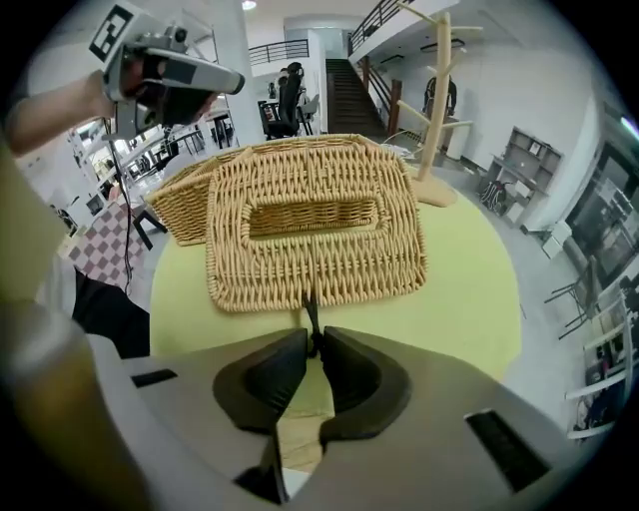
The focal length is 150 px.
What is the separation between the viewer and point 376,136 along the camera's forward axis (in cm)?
273.1

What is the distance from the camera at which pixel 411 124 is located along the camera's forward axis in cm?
317.8

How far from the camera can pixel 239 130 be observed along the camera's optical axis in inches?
46.45

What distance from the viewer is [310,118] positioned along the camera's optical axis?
180.6 centimetres

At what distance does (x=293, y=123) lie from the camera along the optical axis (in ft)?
4.698

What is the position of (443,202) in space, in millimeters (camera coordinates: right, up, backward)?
(242, 97, -229)

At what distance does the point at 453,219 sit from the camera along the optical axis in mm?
210

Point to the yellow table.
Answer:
[469,288]

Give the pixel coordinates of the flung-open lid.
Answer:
[314, 224]

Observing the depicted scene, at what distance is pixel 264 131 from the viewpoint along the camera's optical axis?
1.404 meters

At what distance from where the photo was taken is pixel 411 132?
336.9cm
